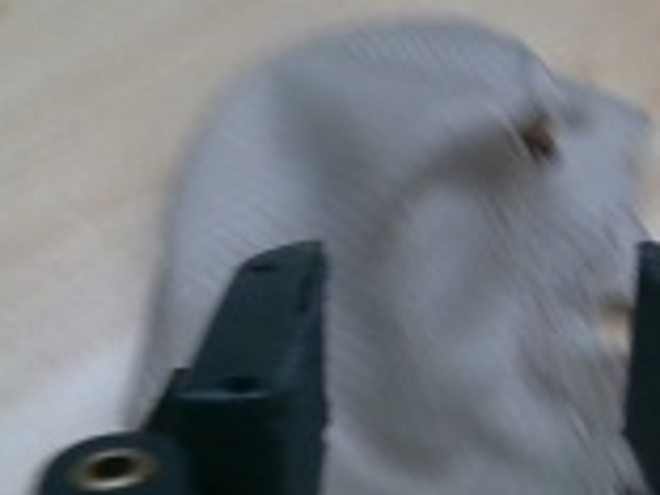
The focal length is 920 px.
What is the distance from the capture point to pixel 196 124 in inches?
7.95

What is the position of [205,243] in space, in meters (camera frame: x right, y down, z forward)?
(-0.023, -0.001, 0.178)

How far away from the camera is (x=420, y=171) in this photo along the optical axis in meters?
0.183

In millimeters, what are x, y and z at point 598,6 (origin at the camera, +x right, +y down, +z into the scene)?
(70, -63, 235)

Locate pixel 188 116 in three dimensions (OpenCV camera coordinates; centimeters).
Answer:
(-3.0, -2.9, 20.4)

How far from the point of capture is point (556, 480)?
14.8 centimetres

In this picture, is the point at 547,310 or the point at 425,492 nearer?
the point at 425,492

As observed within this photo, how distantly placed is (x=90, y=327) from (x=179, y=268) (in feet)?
0.063

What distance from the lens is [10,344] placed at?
167mm

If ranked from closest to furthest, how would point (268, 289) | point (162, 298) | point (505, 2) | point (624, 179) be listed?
point (268, 289)
point (162, 298)
point (624, 179)
point (505, 2)

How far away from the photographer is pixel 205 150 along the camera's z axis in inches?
7.61

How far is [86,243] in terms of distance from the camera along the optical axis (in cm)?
18.1

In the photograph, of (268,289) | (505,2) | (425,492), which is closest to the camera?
(268,289)

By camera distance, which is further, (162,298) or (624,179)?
(624,179)

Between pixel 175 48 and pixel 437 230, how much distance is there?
0.079 m

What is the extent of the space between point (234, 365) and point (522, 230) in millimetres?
114

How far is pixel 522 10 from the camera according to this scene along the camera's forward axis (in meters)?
0.232

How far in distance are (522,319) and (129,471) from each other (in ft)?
0.372

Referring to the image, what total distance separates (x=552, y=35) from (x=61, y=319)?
0.136 meters

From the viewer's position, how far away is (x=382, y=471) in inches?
5.91

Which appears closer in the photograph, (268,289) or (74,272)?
(268,289)

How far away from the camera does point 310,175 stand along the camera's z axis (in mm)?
191

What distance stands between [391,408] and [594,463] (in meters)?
0.036
